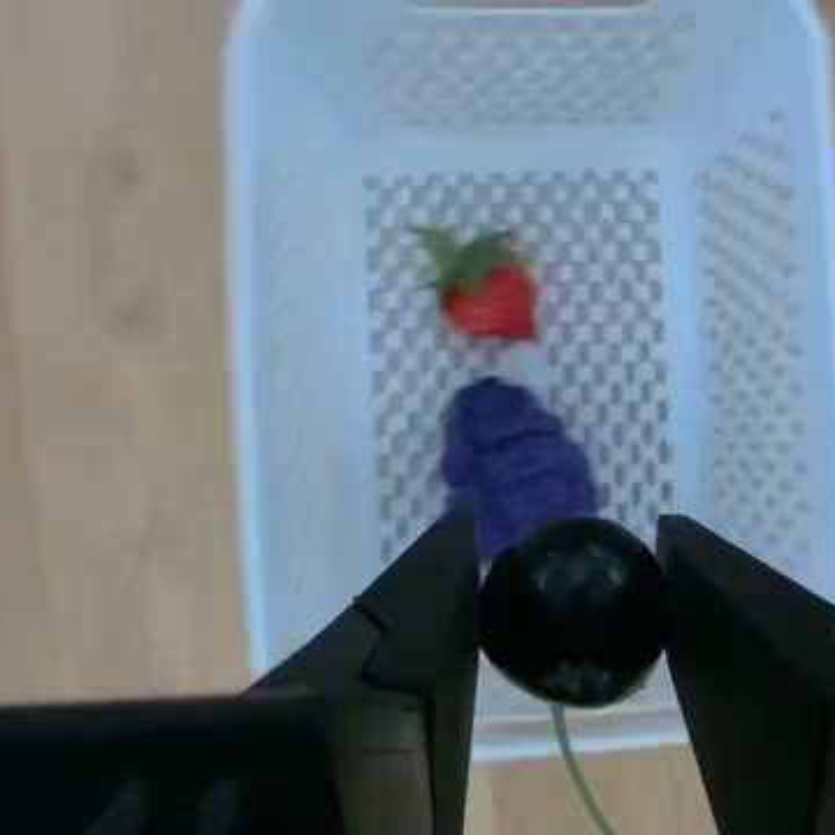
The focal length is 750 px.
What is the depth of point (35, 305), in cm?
25.9
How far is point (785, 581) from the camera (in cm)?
8.3
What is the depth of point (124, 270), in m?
0.261
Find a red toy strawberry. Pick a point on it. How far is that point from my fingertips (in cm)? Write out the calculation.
Where the fingertips would meet: pixel (586, 556), depth: about 11.0 cm
Red toy strawberry: pixel (488, 291), depth: about 23.8 cm
Forward = object depth - fingertip depth = 23.8 - 11.0 = 12.8 cm
Right of the fingertips: about -1.9 cm
Down from the fingertips: about -6.1 cm
Distance = sqrt(forward^2 + right^2 + down^2) = sqrt(12.8^2 + (-1.9)^2 + (-6.1)^2) = 14.3 cm
